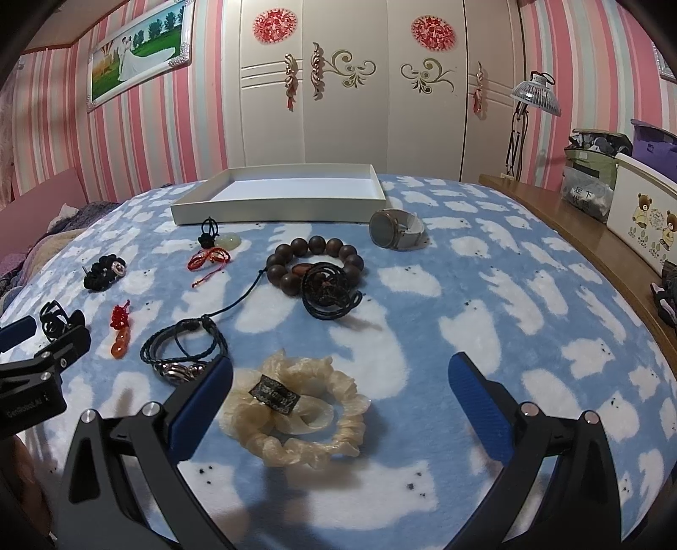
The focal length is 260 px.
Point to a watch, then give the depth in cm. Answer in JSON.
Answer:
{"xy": [394, 230], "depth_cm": 27.4}

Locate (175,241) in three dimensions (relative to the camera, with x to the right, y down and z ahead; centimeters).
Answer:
(-22.7, -5.1, 30.8)

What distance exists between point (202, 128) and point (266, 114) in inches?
35.79

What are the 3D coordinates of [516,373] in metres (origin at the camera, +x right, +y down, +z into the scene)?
(0.127, 0.069, 0.146)

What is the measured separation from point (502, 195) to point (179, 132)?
2149 mm

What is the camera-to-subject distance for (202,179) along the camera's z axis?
176.6 centimetres

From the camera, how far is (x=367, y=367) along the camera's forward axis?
16.1 cm

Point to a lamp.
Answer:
[535,97]

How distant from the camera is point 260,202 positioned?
1.081ft

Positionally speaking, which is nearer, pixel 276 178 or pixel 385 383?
pixel 385 383

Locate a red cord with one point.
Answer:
(210, 254)

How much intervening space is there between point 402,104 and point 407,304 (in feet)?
3.89

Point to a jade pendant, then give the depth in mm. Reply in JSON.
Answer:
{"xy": [228, 241], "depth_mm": 290}

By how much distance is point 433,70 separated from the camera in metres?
0.89

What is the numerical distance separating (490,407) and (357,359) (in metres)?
0.10

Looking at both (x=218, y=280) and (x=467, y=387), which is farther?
(x=218, y=280)

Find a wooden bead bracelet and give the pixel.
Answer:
(315, 262)

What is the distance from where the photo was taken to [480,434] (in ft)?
0.23

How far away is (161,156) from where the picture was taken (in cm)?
161.7

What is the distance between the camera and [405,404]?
0.453 feet

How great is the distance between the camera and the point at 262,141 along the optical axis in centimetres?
111.5

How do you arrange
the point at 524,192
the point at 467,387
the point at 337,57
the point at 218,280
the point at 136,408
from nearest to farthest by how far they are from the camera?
1. the point at 467,387
2. the point at 136,408
3. the point at 218,280
4. the point at 524,192
5. the point at 337,57

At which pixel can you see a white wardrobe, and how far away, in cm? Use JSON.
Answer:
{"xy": [350, 92], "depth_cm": 98.3}
